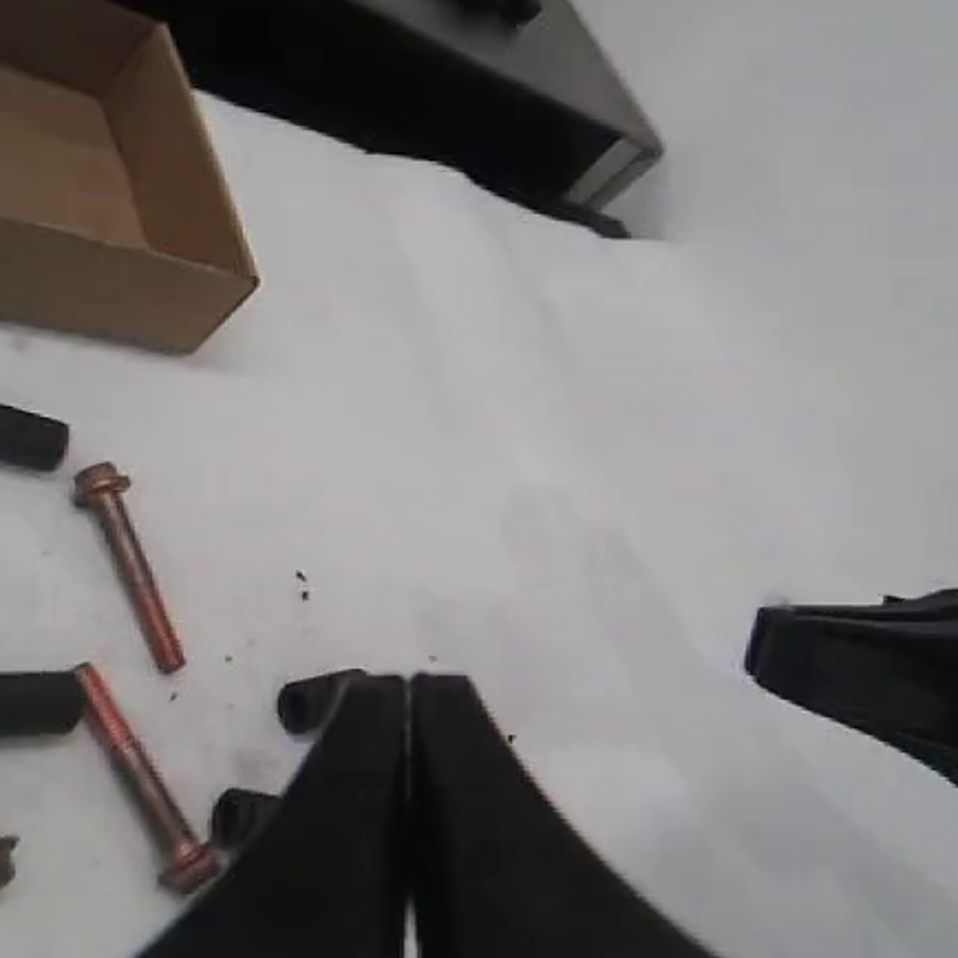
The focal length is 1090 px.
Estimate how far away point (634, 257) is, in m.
0.92
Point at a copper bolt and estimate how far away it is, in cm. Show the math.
Location: (100, 484)
Edges: (95, 467), (157, 665)
Span in the image = √((157 - 95)² + (665 - 467)²) = 207 px
Real span ≈ 6.9 cm
Distance from the camera = focal length × real span / span in the image = 1090 × 6.9 / 207 = 36.3 cm
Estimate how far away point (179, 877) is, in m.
0.31
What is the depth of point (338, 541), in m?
0.45
